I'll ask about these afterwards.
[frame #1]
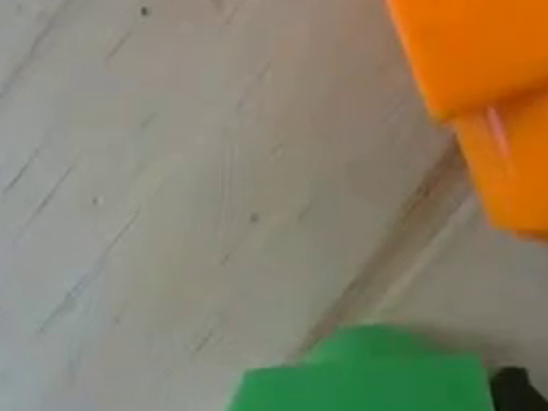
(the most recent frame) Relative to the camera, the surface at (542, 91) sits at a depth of 6.7 cm.
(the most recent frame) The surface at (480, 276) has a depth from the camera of 10.1 cm.
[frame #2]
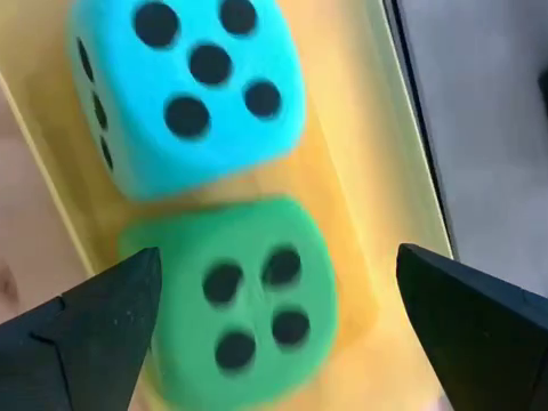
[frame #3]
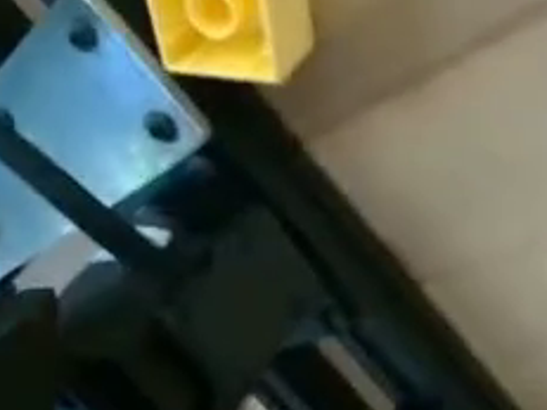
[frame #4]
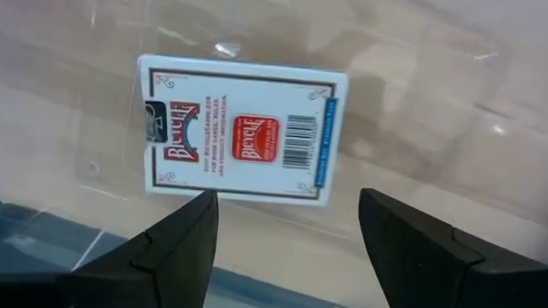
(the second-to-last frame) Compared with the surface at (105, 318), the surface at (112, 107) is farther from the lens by 2.6 cm.
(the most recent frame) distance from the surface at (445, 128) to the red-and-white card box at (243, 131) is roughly 10.9 cm
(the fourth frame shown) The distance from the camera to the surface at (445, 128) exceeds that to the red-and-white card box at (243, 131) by 2.4 cm.
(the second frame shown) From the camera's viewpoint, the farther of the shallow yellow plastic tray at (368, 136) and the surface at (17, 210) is the shallow yellow plastic tray at (368, 136).
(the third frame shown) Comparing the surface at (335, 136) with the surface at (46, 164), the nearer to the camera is the surface at (46, 164).
